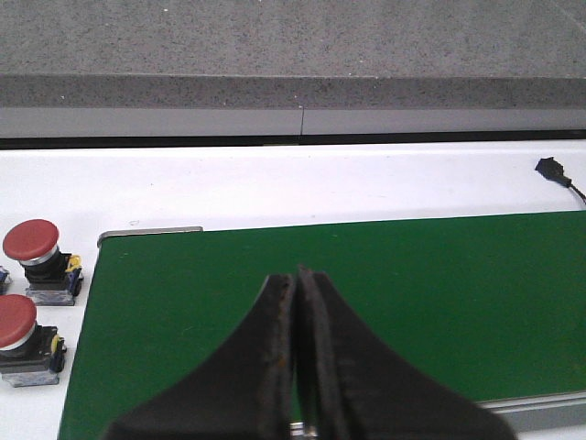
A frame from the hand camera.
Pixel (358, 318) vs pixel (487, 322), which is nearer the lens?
Pixel (358, 318) is the nearer one.
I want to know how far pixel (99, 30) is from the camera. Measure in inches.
It's 20.3 inches away.
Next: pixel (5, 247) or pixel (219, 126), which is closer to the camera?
Pretty sure it's pixel (5, 247).
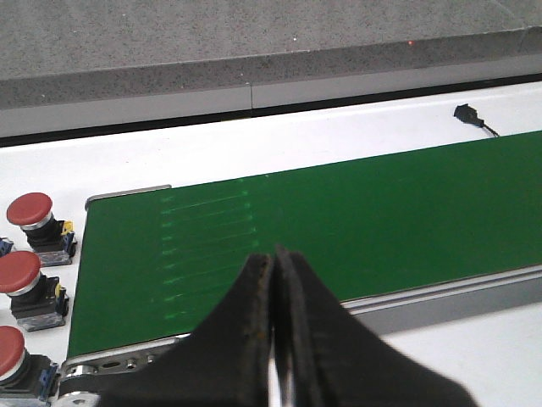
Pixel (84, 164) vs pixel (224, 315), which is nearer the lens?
Pixel (224, 315) is the nearer one.
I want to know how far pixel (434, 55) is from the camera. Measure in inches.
It's 22.2 inches away.
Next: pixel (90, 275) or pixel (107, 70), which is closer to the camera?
Pretty sure it's pixel (90, 275).
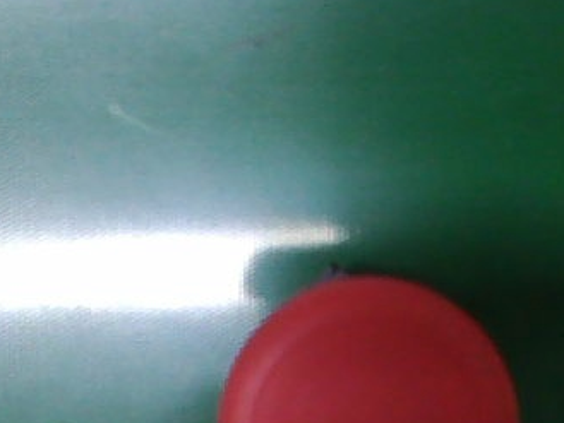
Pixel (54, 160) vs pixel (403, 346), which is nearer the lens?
Pixel (403, 346) is the nearer one.
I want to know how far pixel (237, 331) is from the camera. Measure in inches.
It's 7.2 inches away.
